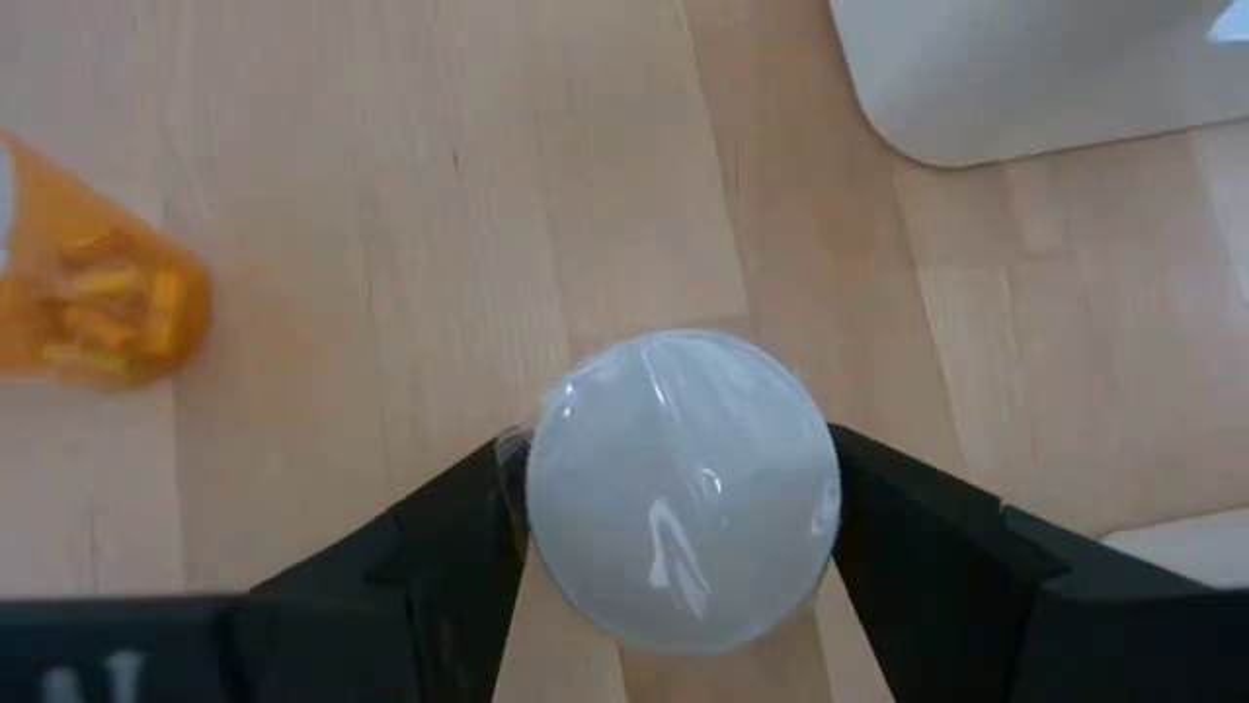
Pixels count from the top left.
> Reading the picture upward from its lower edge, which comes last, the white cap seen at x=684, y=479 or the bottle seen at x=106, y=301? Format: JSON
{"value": "the bottle"}
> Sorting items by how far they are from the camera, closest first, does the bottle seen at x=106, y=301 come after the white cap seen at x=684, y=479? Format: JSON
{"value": "yes"}
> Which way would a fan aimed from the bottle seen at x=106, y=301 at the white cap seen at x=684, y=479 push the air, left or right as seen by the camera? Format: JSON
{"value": "right"}
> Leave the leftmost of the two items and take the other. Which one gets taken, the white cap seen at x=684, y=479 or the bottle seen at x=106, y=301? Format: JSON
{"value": "the white cap"}
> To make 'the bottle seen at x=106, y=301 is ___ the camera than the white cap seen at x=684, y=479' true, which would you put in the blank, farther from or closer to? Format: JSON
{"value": "farther from"}
